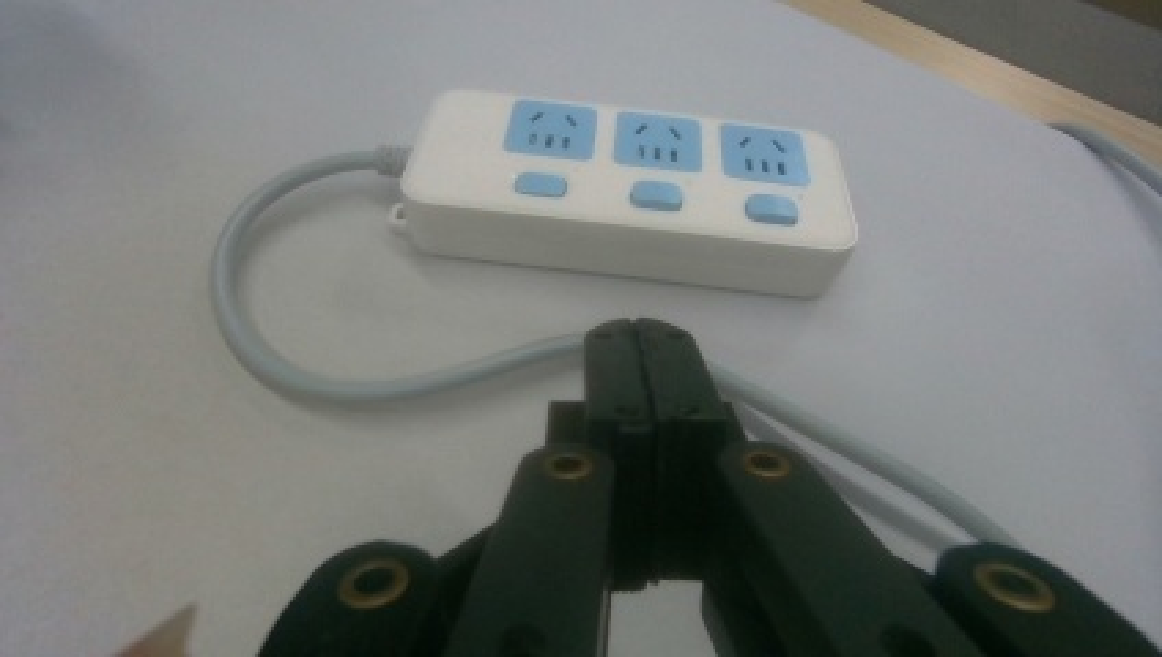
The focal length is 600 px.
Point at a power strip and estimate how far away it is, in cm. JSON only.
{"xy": [549, 184], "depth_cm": 21.6}
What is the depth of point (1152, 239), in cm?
26.8
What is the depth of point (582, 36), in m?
0.333
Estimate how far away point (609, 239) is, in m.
0.214
